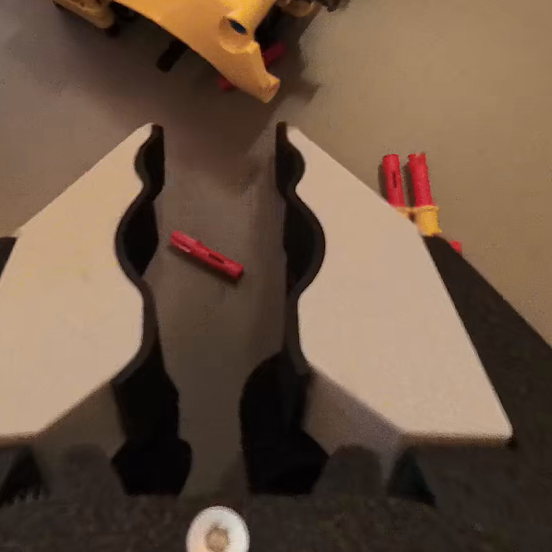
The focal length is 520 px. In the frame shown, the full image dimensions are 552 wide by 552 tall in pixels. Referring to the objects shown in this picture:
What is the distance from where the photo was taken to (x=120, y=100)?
0.525 feet

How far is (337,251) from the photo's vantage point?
9.3cm

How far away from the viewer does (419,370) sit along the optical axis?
0.248 ft

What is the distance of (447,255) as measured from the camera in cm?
9.3

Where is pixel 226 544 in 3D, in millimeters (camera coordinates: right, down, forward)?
(-6, 26, 58)

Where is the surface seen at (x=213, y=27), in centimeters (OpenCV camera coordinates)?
(-1.6, -6.1, 11.7)

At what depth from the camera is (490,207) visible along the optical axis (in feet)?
0.505

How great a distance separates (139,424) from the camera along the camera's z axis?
78 millimetres

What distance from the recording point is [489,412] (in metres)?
0.072

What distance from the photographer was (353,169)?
15.6 centimetres

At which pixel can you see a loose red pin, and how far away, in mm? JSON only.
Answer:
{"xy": [206, 255], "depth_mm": 150}
